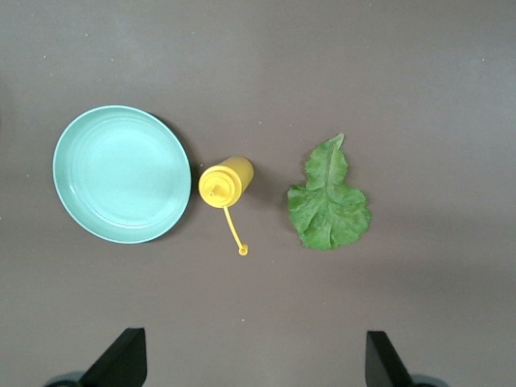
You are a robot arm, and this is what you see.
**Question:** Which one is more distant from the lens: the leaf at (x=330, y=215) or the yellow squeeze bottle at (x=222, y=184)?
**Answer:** leaf

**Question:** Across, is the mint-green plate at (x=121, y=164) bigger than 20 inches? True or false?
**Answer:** False

